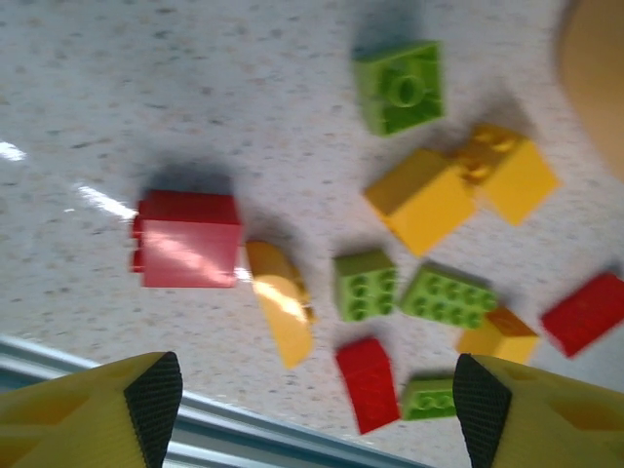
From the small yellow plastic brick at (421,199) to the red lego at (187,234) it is 4.1 inches.
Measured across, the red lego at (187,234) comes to 1.6 inches.
